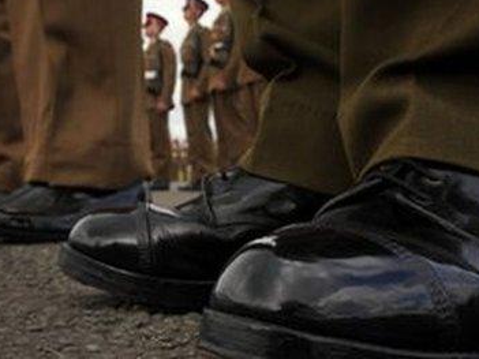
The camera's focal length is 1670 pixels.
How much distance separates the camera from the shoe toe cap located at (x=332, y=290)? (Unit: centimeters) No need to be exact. Its depth is about 97 centimeters.
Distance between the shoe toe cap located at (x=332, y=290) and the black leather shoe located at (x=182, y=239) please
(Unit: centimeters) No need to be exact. About 26 centimeters.
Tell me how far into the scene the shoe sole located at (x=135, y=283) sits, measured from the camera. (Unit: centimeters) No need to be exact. Maybe 123 centimeters.
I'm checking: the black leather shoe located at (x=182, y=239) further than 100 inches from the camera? no
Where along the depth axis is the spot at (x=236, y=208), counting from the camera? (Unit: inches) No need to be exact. Depth: 49 inches.
